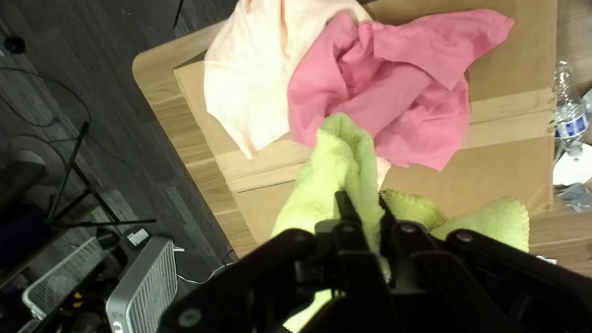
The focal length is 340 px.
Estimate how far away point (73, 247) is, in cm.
238.0
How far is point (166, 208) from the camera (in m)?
2.005
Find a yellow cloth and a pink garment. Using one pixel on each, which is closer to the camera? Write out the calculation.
Yellow cloth: at (340, 169), depth ≈ 16.7 cm
Pink garment: at (379, 72), depth ≈ 37.0 cm
Compare the depths: 16.7 < 37.0
Closer to the camera: yellow cloth
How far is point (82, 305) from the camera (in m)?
2.139
